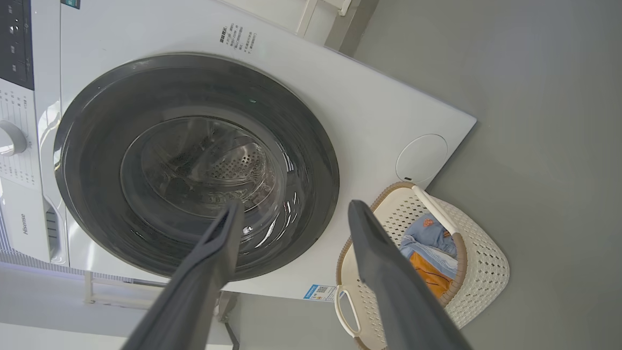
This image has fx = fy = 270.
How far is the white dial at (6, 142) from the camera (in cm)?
40.1
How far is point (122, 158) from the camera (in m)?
0.438
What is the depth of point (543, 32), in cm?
42.3
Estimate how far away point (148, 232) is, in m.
0.514
